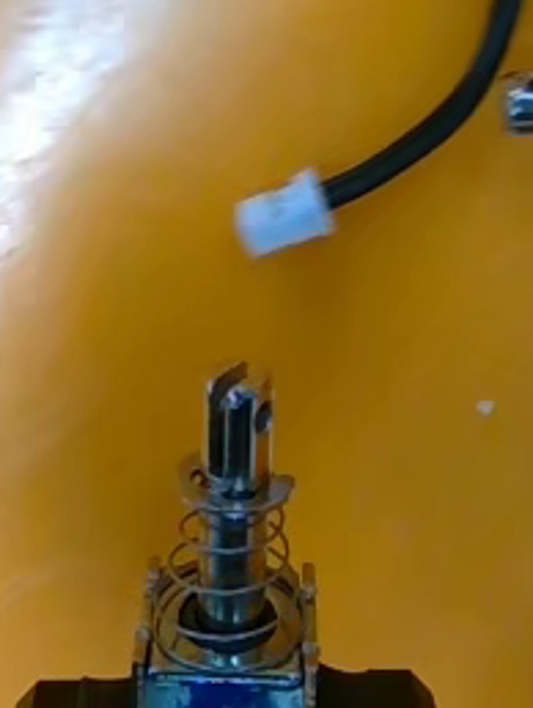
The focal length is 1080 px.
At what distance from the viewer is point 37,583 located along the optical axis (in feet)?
0.417

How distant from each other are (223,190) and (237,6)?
0.060 feet

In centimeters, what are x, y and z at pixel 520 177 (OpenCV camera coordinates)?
(2.5, -1.7, 10.4)

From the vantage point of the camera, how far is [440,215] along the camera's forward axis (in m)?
0.106

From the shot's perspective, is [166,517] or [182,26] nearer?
[182,26]

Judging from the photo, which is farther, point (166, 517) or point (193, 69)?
point (166, 517)

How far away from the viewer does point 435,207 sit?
0.106 metres

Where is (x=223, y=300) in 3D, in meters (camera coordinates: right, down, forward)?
(-0.004, -0.006, 0.111)

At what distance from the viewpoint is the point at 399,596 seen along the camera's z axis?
0.125 m

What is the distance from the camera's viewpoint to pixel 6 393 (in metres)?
0.117

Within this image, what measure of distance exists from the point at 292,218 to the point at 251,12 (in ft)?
0.065

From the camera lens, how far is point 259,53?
10.0cm

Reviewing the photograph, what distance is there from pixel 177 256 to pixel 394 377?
0.026 meters

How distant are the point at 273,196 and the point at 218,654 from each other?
4.2cm

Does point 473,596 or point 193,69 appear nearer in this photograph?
point 193,69

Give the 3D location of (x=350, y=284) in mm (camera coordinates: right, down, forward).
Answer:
(8, -7, 110)

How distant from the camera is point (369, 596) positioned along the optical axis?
12.5cm

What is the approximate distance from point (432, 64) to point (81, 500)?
0.199 feet

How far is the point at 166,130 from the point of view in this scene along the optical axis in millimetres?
104

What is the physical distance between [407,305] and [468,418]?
0.56 inches

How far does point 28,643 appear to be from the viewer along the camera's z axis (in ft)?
0.429
